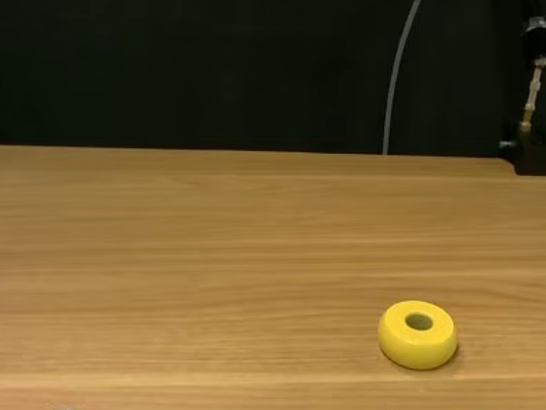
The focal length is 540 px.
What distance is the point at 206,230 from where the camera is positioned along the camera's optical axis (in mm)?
457

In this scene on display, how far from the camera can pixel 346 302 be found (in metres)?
0.365

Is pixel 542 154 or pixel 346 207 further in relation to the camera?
pixel 542 154

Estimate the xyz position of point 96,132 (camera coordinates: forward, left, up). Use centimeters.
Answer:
(72.4, 22.2, 9.1)

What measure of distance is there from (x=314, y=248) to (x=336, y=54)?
328 millimetres

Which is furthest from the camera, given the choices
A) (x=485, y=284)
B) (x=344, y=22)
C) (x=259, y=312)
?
(x=344, y=22)

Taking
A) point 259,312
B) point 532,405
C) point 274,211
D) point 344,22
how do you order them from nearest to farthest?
point 532,405
point 259,312
point 274,211
point 344,22

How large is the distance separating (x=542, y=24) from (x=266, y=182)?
344mm

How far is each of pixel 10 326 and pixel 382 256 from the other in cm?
25.9

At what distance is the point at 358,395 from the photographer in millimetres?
288

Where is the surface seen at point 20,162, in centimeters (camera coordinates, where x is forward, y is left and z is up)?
(58.1, 25.4, 4.1)

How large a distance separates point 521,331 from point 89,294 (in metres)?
0.290

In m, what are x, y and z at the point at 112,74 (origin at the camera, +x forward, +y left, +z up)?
(0.690, 0.191, 0.156)

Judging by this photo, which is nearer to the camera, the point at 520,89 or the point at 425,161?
the point at 425,161

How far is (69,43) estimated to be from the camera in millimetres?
675

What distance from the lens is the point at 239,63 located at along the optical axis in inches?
26.78

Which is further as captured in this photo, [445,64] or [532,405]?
[445,64]

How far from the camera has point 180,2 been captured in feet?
2.136

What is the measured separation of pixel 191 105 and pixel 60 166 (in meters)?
0.195

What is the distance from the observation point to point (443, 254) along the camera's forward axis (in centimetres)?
42.2

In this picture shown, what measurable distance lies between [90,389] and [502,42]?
0.596 metres

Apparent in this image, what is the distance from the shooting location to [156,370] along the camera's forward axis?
311mm

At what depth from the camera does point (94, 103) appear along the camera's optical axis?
2.319 ft
